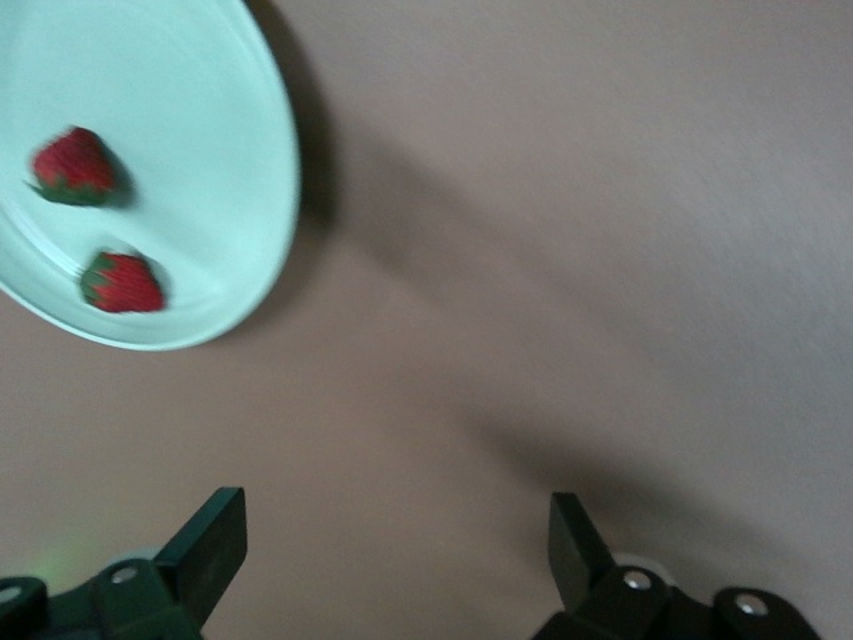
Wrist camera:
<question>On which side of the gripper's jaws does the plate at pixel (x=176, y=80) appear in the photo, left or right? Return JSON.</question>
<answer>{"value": "left"}</answer>
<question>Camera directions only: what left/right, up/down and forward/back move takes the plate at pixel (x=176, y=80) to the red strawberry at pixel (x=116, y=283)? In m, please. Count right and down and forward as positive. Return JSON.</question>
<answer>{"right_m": -0.040, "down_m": 0.088, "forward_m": 0.023}</answer>
